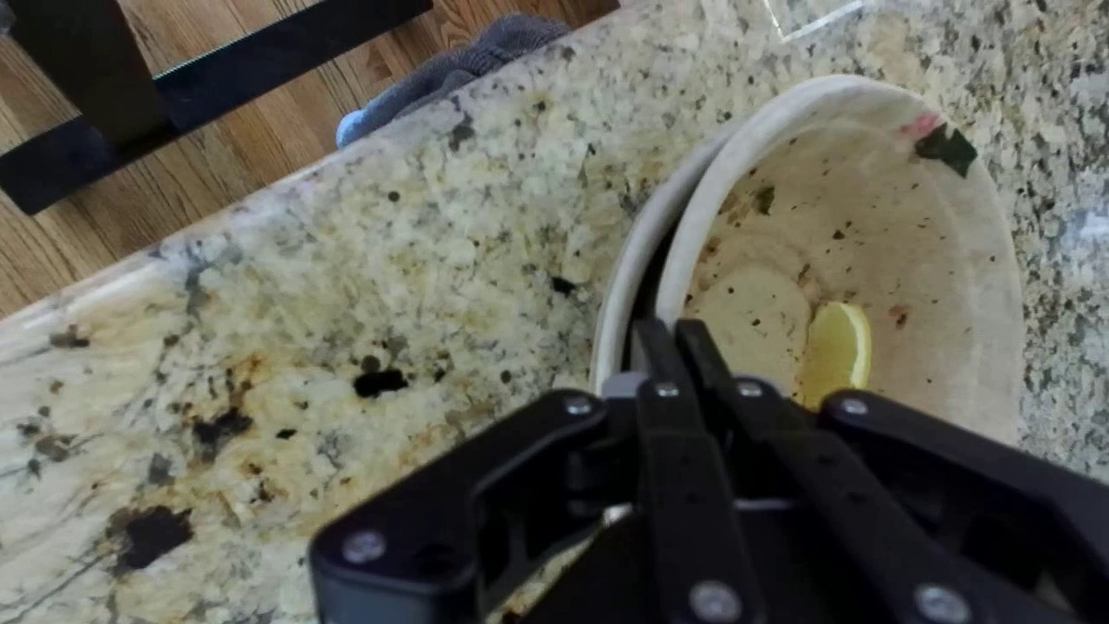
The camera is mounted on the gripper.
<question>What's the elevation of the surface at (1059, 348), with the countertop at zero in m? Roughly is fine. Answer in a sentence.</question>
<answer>It's 0.00m up.</answer>
